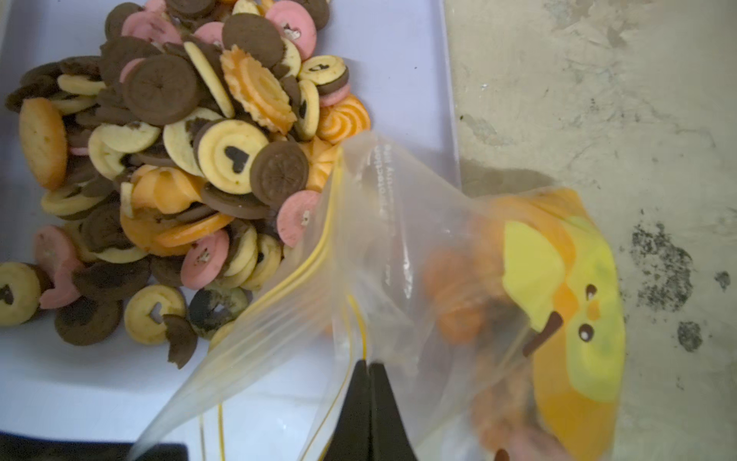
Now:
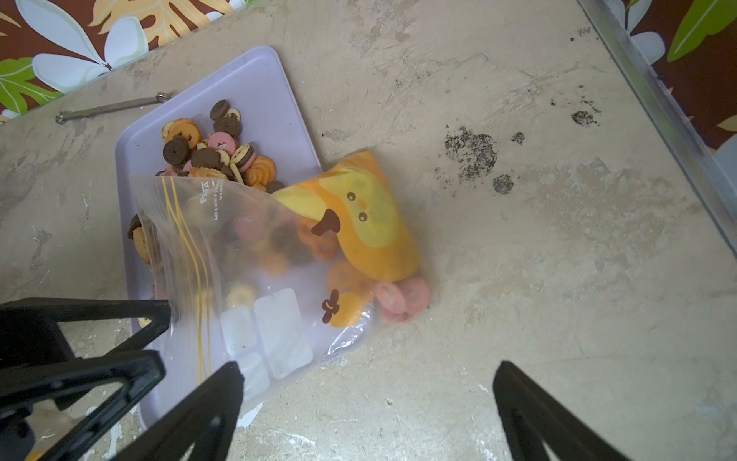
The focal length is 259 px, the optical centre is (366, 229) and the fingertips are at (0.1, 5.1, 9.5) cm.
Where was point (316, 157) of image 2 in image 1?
[454, 150]
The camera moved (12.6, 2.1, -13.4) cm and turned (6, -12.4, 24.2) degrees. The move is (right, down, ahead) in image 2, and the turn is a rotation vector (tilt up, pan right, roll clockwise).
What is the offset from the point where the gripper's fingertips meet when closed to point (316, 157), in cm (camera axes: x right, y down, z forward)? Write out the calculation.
Match in image 1: (454, 150)
Lens distortion: small
Without the rotation = (454, 150) rotated by (-6, 12.4, -24.2) degrees = (478, 130)
Disparity in x = 478 − 316 = 162 px
Pixels from centre = 478 − 366 = 112 px
Depth = (focal length × move right − pixels from centre × move ahead) / disparity = (259 × 12.6 − 112 × (-13.4)) / 162 = (3263.4 − (-1500.8)) / 162 = 4764.2 / 162 = 29.4 cm
Right of the camera ≈ -5.7 cm
Down from the camera ≈ -7.6 cm
Offset = (right, down, depth) − fingertips = (-5.7, -7.6, 29.4) − (0.1, 5.1, 9.5) = (-5.8, -12.7, 19.9) cm
Between the fingers? no
